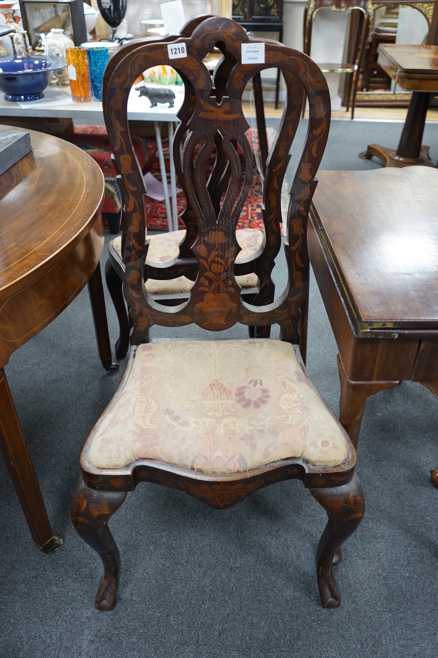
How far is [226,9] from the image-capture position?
3260 millimetres

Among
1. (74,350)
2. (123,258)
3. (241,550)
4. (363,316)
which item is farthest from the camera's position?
(74,350)

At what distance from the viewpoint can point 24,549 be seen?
1262 millimetres

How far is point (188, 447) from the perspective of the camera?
0.94 meters

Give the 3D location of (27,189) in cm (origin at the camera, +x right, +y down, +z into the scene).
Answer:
(-47, -34, 120)

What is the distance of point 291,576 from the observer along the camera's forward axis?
1.21m

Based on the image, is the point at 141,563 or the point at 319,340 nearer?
the point at 141,563

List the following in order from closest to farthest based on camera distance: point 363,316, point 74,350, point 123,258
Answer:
point 363,316, point 123,258, point 74,350

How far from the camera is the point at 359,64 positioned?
4.11 m

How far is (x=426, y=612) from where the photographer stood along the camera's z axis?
3.73 feet

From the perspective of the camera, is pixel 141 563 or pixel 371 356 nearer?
pixel 371 356

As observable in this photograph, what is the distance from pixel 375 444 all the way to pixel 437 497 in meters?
0.23

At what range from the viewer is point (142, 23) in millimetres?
3053

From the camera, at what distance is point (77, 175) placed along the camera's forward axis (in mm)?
1291

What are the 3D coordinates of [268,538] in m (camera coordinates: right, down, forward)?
(0.13, 0.56, 1.29)

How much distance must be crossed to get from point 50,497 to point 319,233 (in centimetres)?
104

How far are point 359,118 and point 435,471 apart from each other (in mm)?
4184

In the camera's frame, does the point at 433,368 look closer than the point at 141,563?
Yes

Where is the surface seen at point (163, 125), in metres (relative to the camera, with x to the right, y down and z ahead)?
(-0.30, -1.09, 2.61)

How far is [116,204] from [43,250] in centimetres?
176

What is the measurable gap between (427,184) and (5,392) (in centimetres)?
122

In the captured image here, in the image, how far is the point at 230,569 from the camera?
1225 mm

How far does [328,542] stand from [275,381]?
368 mm
